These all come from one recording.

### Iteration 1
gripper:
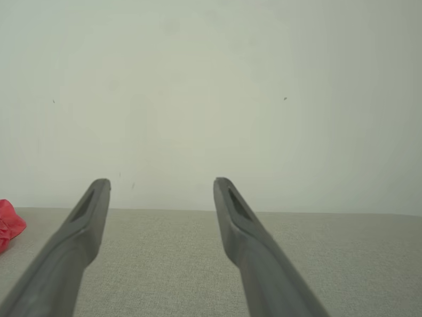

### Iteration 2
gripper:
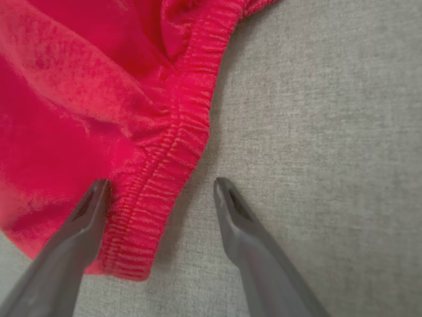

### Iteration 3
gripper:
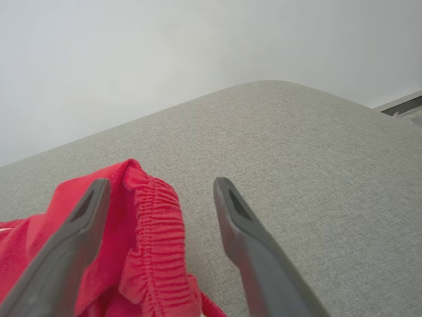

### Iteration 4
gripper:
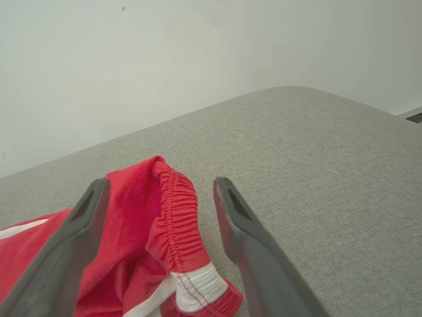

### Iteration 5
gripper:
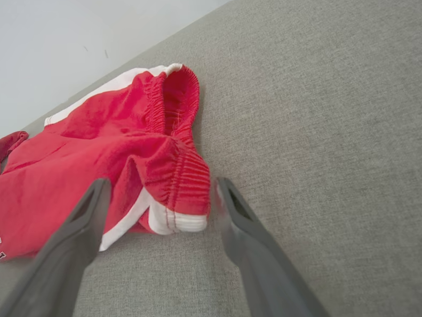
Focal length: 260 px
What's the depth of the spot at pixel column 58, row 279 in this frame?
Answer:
61 millimeters
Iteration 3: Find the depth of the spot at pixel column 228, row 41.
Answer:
564 millimeters
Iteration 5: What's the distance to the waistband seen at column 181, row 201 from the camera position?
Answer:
129 millimeters
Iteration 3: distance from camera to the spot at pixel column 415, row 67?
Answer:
805 millimeters
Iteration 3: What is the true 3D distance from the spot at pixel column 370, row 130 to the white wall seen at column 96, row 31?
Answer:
460 millimeters
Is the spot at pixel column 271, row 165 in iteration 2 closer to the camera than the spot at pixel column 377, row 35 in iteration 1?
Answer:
Yes
